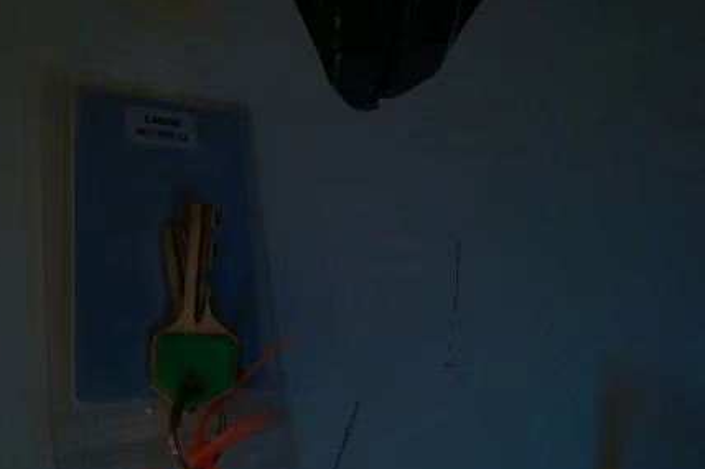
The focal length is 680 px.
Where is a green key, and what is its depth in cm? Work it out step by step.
Location: (193, 359)
Opposite edges: (194, 204), (194, 410)
Size in the image = 410 − 204 = 206 px
Physical size ≈ 5.4 cm
Distance = focal length × physical size / size in the image = 680 × 5.4 / 206 = 17.8 cm
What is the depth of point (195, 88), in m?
0.197
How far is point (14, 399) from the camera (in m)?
0.159
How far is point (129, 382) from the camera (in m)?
0.170
